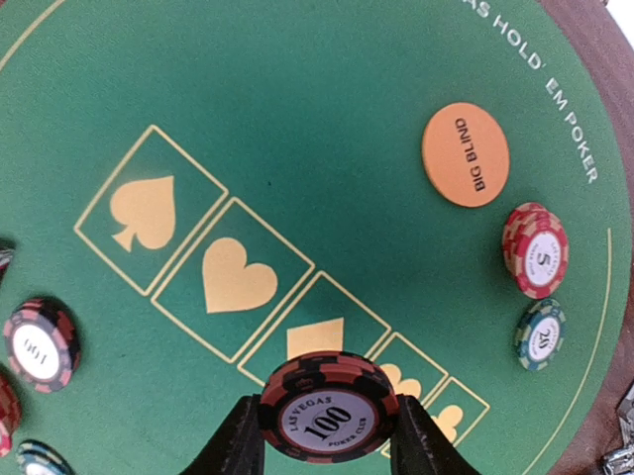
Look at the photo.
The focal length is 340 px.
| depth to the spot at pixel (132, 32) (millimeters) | 111 |
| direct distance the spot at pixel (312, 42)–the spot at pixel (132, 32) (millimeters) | 80 |
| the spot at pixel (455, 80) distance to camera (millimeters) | 141 |
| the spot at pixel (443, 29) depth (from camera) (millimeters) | 138 |
